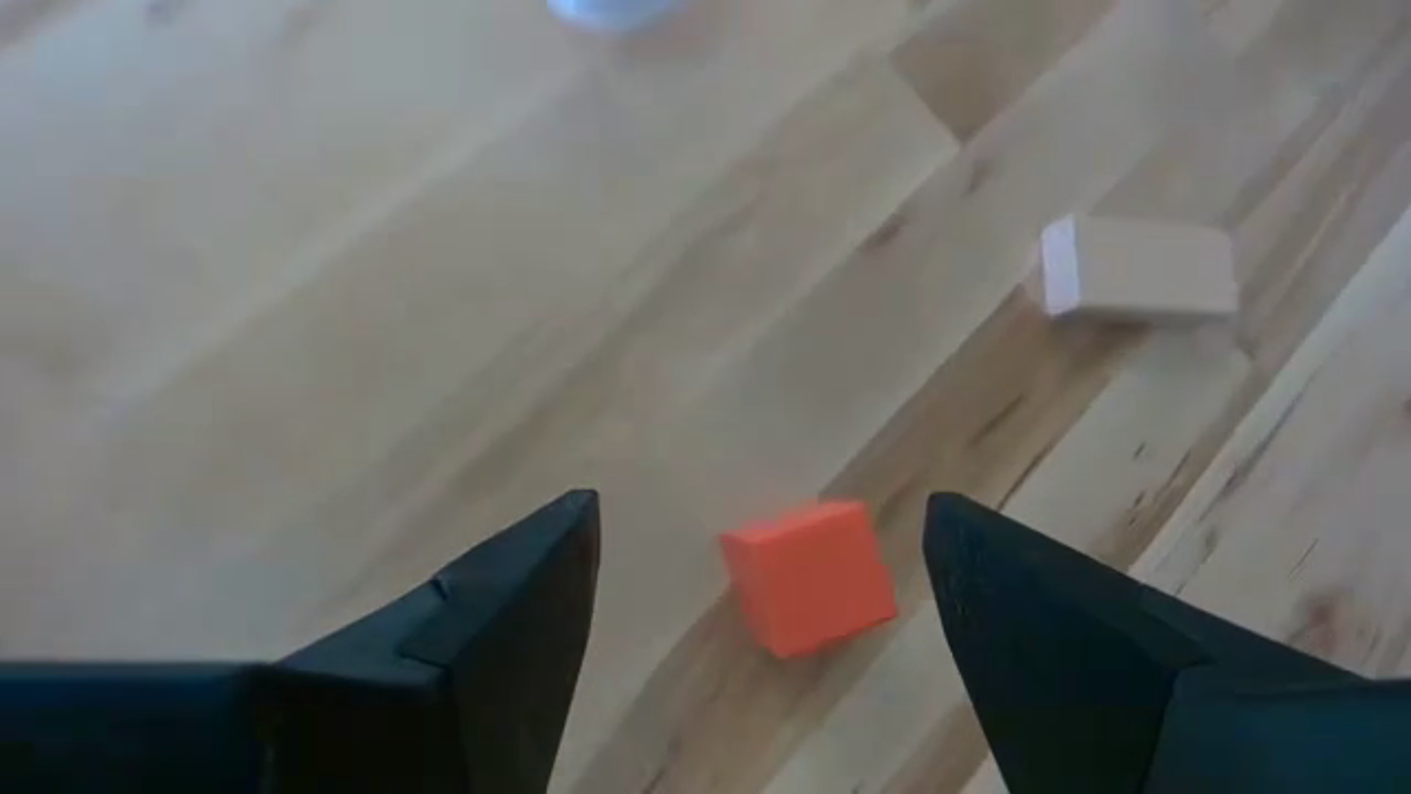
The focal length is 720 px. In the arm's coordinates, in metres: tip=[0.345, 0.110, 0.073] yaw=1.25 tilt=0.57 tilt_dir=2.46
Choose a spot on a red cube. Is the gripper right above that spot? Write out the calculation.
Red cube: at (805, 578)
Where the gripper would land: (681, 532)
Error right in the picture ≈ 0.026 m
Error up in the picture ≈ -0.010 m
Picture right, in the arm's axes = (cos(yaw), sin(yaw)) = (cos(1.25), sin(1.25)) = (0.315, 0.949)
Picture up, in the arm's axes = (-sin(yaw), cos(yaw)) = (-0.949, 0.315)
Move = error right * picture right + error up * picture up = 0.026 * (0.315, 0.949) + (-0.010) * (-0.949, 0.315) = (0.018, 0.022) m
Target = tip + move = (0.345, 0.110) + (0.018, 0.022) = (0.363, 0.132) m
Length of the move = sqrt(0.018^2 + 0.022^2) = 0.028 m
Lined up (within 0.02 m)? 0.028 >= 0.02, so no
